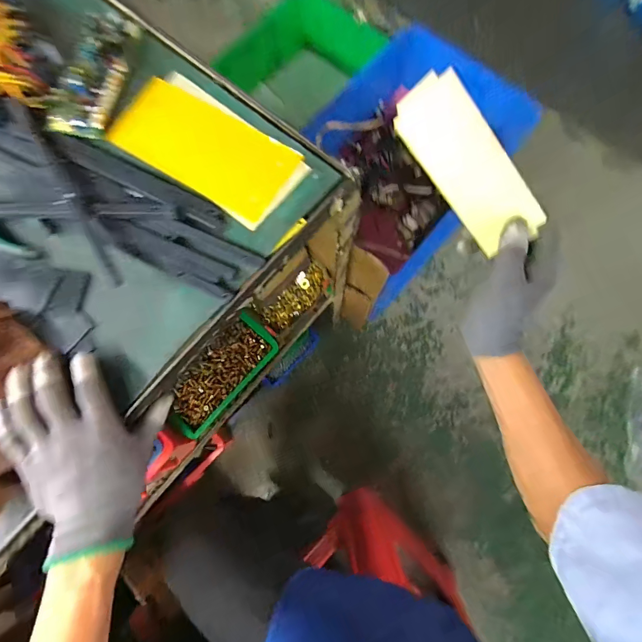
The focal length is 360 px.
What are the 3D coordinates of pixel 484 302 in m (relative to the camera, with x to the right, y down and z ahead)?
(0.178, -0.020, 0.391)

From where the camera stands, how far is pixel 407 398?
110.2 centimetres

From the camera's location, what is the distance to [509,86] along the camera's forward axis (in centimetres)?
88.9

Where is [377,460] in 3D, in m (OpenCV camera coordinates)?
(0.166, 0.411, 1.063)

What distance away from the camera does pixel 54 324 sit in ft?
1.242

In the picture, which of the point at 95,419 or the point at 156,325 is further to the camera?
the point at 156,325

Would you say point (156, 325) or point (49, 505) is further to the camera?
point (156, 325)

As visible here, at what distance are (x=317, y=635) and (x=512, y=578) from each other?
80.6cm

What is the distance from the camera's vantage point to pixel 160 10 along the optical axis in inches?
51.02

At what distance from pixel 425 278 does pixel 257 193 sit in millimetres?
859

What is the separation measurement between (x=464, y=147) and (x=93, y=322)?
0.417 meters

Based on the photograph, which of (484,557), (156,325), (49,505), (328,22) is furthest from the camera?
(328,22)

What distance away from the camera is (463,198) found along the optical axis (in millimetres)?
355

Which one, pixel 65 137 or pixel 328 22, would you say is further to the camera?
pixel 328 22

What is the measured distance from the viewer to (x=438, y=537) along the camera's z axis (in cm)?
103.1

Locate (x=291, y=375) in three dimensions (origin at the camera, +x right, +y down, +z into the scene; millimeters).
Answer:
(-86, 161, 1068)

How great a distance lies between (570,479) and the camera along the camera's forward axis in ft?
1.199

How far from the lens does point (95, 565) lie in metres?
0.296

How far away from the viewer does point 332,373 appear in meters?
1.097

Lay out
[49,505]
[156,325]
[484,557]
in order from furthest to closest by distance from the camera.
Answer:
1. [484,557]
2. [156,325]
3. [49,505]

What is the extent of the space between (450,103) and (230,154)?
25.3 centimetres

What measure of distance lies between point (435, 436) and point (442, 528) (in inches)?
10.15

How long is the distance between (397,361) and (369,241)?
0.386m
